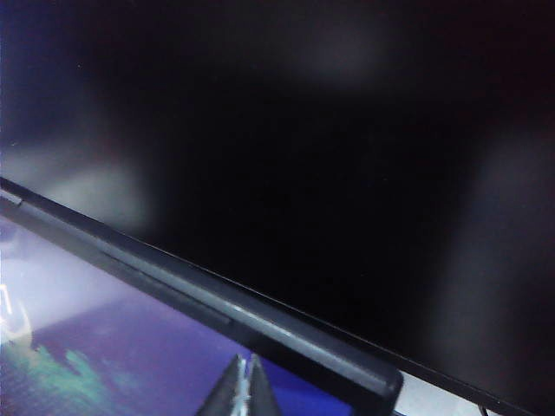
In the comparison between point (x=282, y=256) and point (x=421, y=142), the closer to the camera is point (x=421, y=142).
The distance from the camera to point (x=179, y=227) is 25.9 centimetres.
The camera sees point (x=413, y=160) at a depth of 15.3 centimetres.
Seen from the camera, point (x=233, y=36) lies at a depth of 16.2 centimetres.
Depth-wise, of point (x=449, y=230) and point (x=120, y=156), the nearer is point (x=449, y=230).
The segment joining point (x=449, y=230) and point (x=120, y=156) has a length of 19.6 centimetres.
